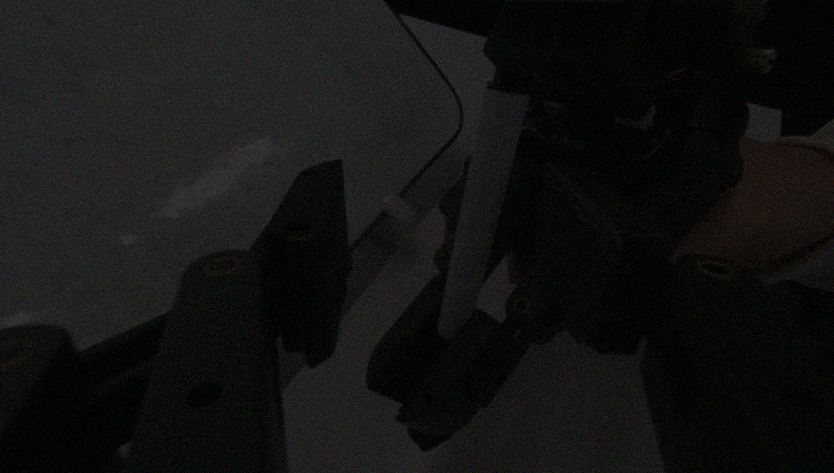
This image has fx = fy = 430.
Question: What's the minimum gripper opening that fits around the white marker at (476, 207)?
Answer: 0.011 m

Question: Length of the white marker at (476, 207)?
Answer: 0.075 m

